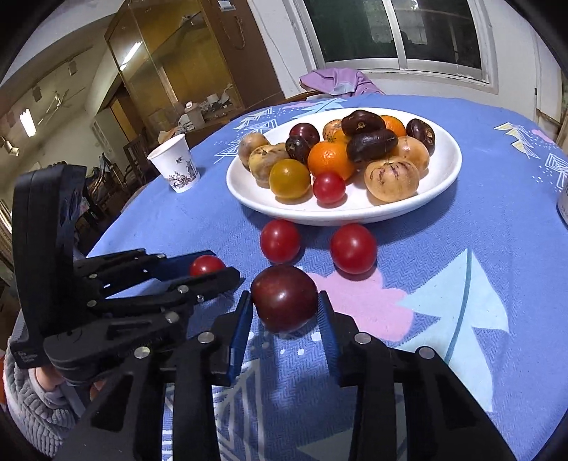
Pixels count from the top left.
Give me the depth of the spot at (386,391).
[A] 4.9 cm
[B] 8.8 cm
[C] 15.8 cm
A
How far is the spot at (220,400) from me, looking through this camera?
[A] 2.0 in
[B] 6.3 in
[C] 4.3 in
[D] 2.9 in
C
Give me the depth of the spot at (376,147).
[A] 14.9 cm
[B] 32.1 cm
A
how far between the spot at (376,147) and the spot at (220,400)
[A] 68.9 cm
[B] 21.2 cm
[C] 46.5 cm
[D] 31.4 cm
B
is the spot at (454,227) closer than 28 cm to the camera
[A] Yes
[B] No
A
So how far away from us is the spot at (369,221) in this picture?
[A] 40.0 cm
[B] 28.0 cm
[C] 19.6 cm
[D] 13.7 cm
D
